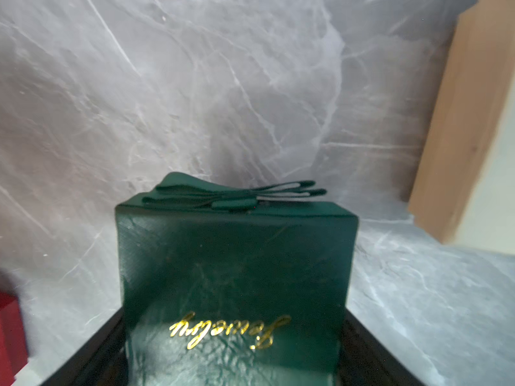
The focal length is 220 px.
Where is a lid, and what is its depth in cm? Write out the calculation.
Location: (236, 267)
Opposite edges: (120, 279), (349, 279)
Size in pixels = 349 - 120 = 229 px
Actual size ≈ 8.0 cm
Distance from the camera = focal length × actual size / size in pixels = 220 × 8.0 / 229 = 7.7 cm
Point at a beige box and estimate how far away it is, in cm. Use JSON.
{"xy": [477, 134], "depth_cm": 7.6}
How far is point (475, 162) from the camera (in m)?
0.076
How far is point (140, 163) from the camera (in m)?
0.145
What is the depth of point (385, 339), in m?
0.139
